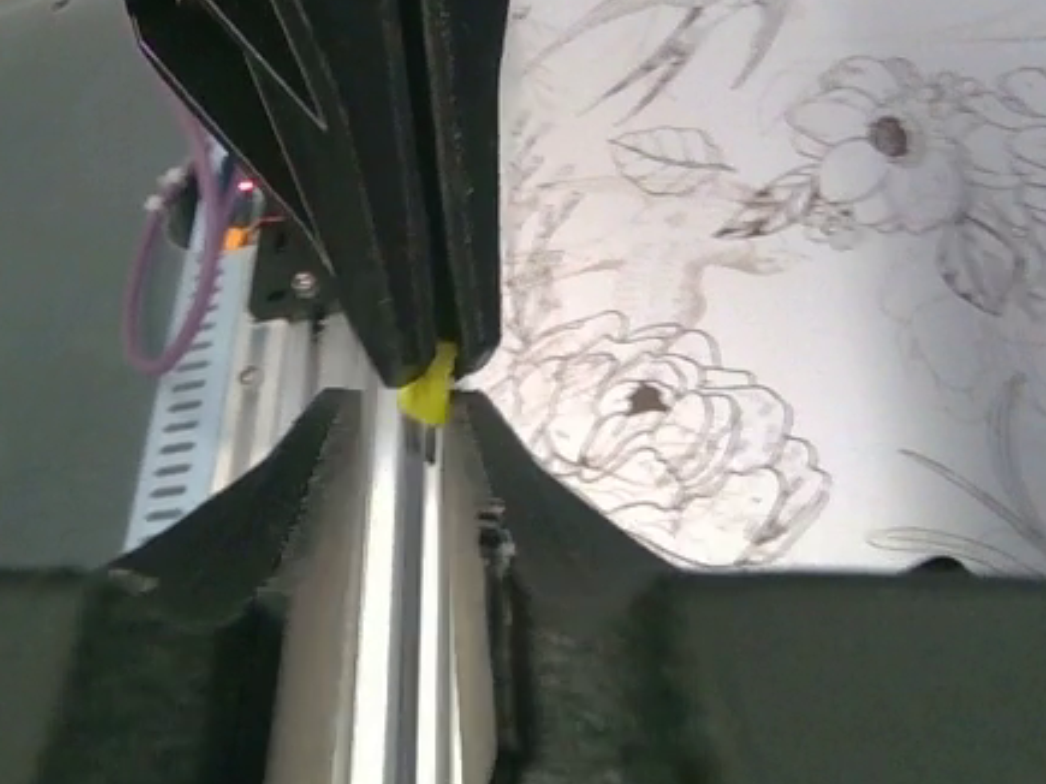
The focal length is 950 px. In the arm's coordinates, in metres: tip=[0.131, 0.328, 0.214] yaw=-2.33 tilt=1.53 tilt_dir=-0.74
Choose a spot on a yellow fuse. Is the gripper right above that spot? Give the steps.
Yellow fuse: at (424, 398)
Where the gripper would land: (622, 718)
Gap right in the image ≈ 0.009 m (measured in the arm's xy plane; from this camera angle, the point appears left of the landing spot)
Gap up in the image ≈ -0.002 m
Image right, in the arm's axes = (cos(yaw), sin(yaw)) = (cos(-2.33), sin(-2.33)) = (-0.688, -0.725)
Image up, in the arm's axes = (-sin(yaw), cos(yaw)) = (0.725, -0.688)
Move = gap right × image right + gap up × image up = 0.009 × (-0.688, -0.725) + (-0.002) × (0.725, -0.688) = (-0.008, -0.005) m
Goal = tip + move = (0.131, 0.328) + (-0.008, -0.005) = (0.123, 0.323) m
Distance to move = √((-0.008)² + (-0.005)²) = 0.009 m
Lined up (within 0.02 m)? 0.009 < 0.02, so yes
